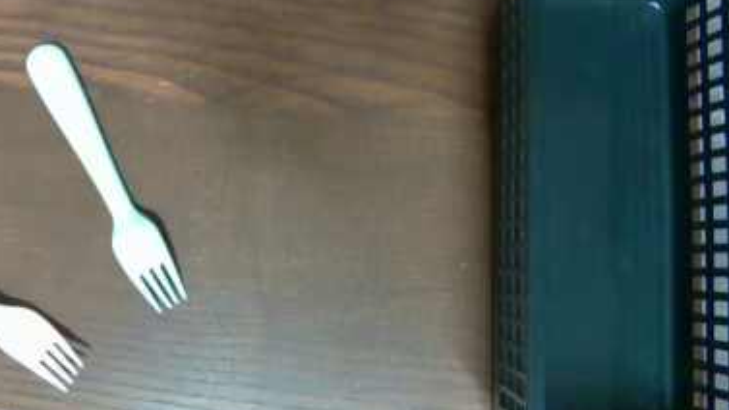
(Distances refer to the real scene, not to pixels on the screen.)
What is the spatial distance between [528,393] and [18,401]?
0.261m

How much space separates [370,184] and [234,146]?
78 millimetres

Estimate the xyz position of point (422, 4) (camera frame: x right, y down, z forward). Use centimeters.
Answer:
(3.2, -11.4, 36.7)

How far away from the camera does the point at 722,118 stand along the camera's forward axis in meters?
0.346

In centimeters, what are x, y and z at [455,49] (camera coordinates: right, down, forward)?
(5.0, -8.9, 36.8)

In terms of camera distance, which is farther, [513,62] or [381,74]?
[381,74]

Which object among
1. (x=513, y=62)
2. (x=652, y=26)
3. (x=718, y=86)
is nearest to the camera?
(x=513, y=62)

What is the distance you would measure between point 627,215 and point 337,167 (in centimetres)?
16.7

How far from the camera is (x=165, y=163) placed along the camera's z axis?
340mm

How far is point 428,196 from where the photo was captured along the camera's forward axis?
35.8cm

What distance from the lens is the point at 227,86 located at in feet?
1.142

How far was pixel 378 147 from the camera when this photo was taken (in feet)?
1.171

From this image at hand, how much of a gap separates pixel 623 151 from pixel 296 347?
21.5 centimetres

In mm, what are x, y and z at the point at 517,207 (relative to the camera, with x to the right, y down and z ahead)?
(73, 2, 316)

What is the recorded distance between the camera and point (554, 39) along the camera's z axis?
1.225 ft

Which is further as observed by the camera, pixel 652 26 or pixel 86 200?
pixel 652 26

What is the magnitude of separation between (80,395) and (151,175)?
0.126 m

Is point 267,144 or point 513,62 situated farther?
point 267,144

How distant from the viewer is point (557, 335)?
0.360m

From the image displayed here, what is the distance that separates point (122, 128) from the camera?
13.30 inches

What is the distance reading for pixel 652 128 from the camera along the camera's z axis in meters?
0.377

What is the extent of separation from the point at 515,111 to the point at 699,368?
17.5cm

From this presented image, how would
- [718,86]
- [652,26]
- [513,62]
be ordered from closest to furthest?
1. [513,62]
2. [718,86]
3. [652,26]
